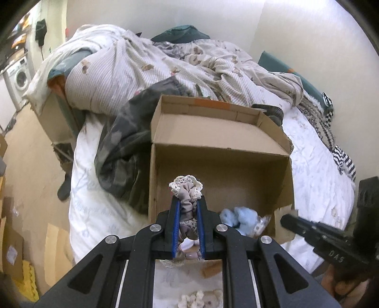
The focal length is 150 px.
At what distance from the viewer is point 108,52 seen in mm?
355

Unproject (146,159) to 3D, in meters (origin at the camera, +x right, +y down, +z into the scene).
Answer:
(-0.091, -0.004, 0.310)

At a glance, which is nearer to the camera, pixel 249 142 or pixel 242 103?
pixel 249 142

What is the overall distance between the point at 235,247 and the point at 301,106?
3.825 feet

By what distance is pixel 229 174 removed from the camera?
13.30 inches

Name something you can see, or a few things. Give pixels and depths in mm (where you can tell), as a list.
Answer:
- lace-edged scrunchie (186, 190)
- cardboard box (223, 152): 248 mm

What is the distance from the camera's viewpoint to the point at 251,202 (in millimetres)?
324

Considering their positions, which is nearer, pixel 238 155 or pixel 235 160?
pixel 238 155

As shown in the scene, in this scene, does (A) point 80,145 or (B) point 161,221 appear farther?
(A) point 80,145

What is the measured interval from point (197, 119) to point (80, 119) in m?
0.401

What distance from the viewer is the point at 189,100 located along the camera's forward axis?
357mm

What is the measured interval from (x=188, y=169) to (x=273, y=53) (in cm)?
161.2

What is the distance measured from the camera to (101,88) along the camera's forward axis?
0.318 metres

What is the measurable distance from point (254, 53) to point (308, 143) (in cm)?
132.0

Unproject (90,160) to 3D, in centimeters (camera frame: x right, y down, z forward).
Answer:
(-26.1, 0.0, 32.9)

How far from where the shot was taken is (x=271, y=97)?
2.049 ft

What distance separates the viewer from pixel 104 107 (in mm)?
351

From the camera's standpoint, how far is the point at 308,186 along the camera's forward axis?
393 mm
